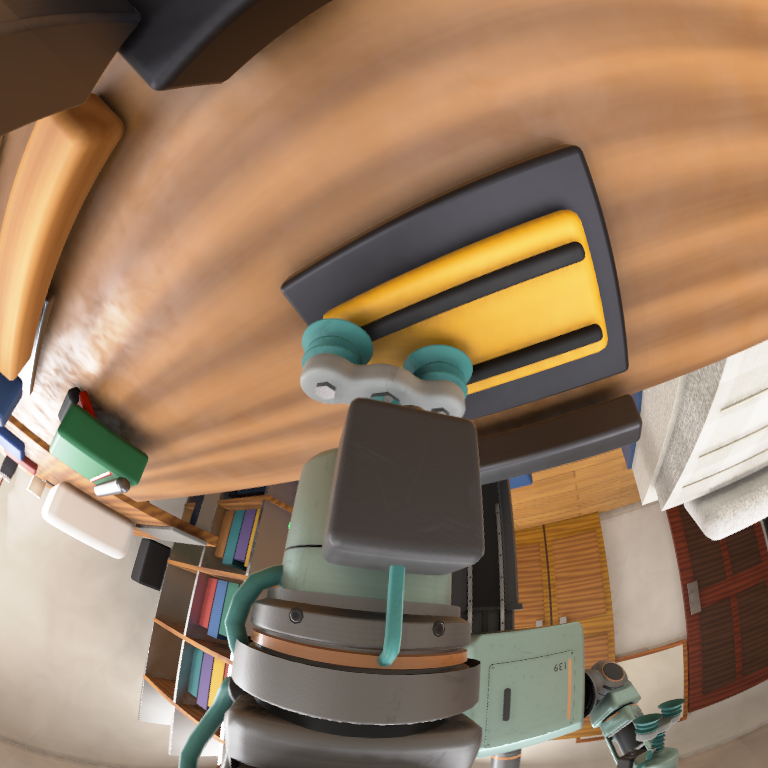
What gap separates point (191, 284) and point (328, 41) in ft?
0.519

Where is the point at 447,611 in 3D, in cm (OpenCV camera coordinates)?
(1.6, 5.7, 7.0)

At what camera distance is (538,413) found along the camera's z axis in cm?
25.3

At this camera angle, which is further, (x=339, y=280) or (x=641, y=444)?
(x=641, y=444)

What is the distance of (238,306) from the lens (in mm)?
195

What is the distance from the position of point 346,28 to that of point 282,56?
1.15 inches

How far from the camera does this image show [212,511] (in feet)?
3.553

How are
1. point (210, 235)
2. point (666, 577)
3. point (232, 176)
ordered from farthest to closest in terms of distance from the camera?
1. point (666, 577)
2. point (210, 235)
3. point (232, 176)

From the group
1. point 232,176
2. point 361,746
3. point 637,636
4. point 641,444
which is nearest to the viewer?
point 361,746

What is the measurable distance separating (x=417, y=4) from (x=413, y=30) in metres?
0.013

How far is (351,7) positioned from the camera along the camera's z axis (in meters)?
0.072

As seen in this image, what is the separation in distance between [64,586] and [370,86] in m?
2.718

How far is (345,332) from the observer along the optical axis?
0.140m

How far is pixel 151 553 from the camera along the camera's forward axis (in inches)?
59.15

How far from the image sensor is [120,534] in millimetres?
909

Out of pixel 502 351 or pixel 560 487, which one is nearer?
pixel 502 351

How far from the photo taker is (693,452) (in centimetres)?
55.7

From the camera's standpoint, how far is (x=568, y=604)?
87.84 inches

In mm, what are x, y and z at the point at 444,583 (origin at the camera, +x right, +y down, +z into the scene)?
(16, 54, 79)

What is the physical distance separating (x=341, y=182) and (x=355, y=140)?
0.071 ft

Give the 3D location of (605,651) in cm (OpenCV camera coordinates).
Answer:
(186.1, 224.8, 175.8)

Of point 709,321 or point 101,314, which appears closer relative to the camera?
point 709,321

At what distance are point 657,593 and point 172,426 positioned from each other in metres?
3.558
